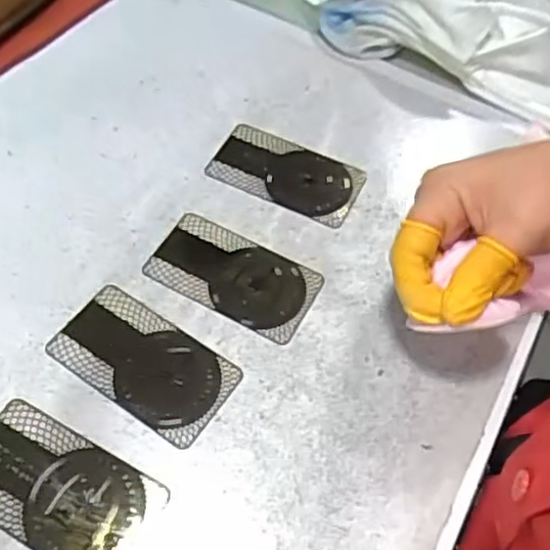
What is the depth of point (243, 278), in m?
0.350
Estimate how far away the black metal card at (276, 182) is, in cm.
39.1
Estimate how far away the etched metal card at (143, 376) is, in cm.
32.1
